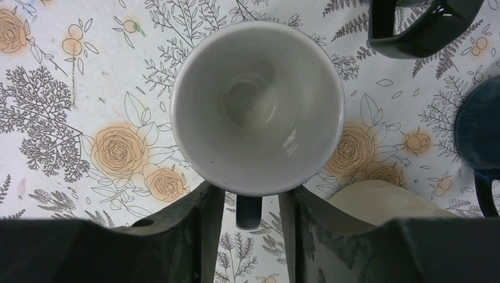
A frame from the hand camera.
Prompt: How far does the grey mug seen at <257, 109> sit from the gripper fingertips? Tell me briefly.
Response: The distance separating the grey mug seen at <257, 109> from the fingertips is 4.1 cm.

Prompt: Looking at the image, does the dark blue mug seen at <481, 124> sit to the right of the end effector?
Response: Yes.

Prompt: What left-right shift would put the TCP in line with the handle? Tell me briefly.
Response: The left/right gap between the gripper fingers and the handle measures 0.1 cm left.

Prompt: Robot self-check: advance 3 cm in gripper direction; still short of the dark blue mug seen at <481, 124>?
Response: Yes.

